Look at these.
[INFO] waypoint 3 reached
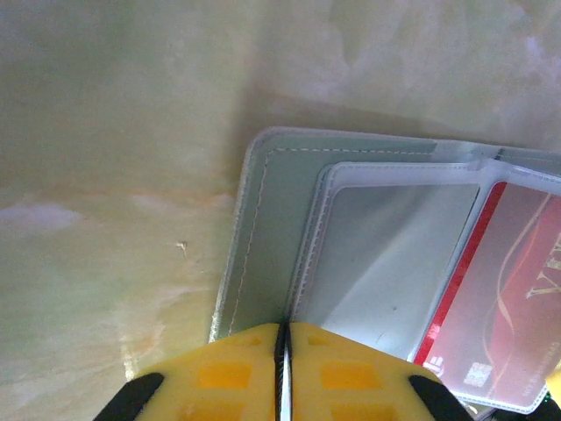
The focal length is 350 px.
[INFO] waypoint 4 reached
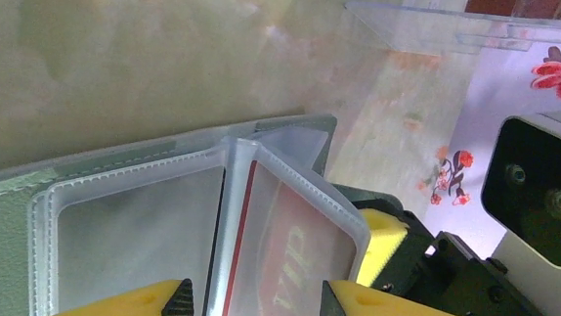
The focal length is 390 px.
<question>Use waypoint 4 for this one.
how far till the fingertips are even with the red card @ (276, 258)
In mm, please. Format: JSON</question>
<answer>{"result_mm": 28}</answer>
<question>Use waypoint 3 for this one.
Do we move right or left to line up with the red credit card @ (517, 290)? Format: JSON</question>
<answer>{"result": "right"}</answer>
